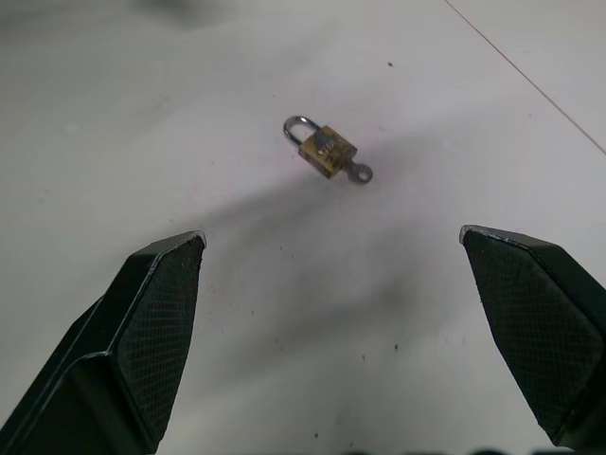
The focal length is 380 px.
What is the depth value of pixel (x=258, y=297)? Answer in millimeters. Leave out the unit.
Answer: 162
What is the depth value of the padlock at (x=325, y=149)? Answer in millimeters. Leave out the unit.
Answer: 198
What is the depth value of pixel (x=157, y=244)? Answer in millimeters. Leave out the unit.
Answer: 84
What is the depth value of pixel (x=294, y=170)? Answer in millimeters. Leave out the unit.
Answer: 202
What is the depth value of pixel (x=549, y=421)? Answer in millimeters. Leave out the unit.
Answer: 68
